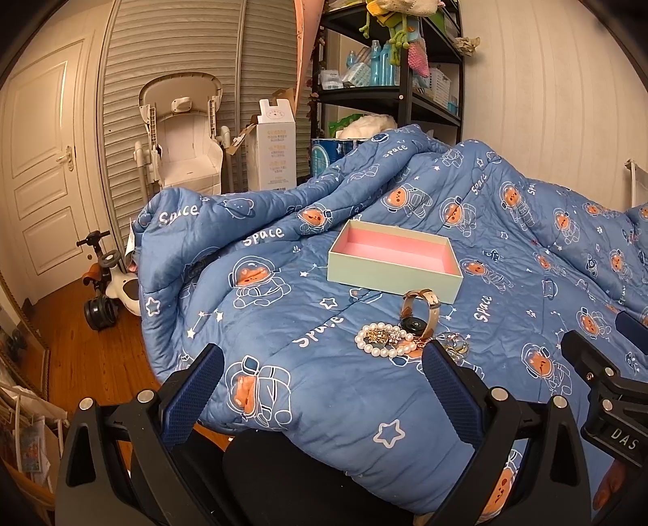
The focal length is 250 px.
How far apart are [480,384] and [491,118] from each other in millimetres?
1629

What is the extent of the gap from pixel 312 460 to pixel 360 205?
19.04 inches

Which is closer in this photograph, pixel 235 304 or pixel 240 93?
pixel 235 304

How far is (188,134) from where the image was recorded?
1.082m

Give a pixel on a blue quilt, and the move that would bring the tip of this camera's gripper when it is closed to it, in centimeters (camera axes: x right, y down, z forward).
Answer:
[283,356], offset (-4.0, 5.1, 11.2)

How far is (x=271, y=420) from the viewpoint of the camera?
0.208m

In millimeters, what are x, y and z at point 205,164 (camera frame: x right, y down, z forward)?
(-639, -586, 1153)

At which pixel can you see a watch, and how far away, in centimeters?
[419,313], 31.9 centimeters

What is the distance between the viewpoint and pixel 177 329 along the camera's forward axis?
0.327m

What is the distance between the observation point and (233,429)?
25.5cm

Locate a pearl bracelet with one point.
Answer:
[378,342]

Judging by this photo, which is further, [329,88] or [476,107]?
[476,107]

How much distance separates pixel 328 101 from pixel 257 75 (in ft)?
2.449

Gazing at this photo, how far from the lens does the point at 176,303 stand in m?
0.341

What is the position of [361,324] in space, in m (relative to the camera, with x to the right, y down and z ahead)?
(0.046, 0.063, 0.295)

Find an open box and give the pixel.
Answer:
[395,261]

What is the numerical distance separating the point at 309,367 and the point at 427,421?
12.4cm

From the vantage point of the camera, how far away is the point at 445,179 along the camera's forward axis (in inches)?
19.59

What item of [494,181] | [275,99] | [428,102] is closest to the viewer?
[494,181]

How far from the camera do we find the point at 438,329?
29.1cm

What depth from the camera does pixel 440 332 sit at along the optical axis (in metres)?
0.285
